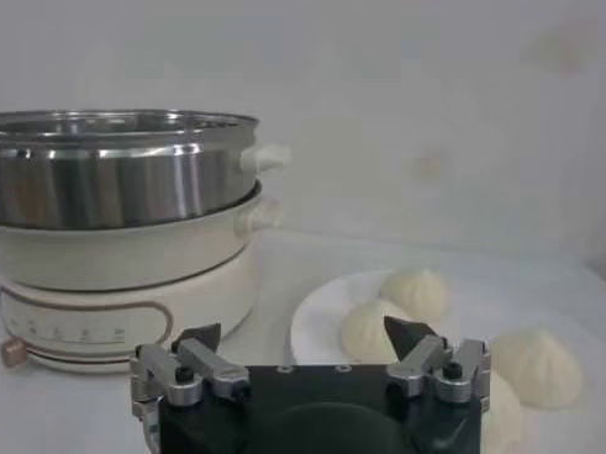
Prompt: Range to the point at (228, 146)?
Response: 37.6 cm

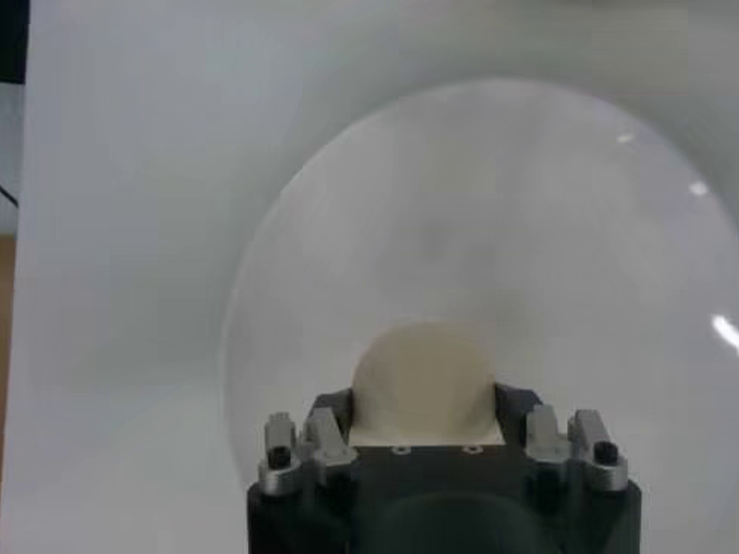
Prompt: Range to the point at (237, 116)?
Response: 27.2 cm

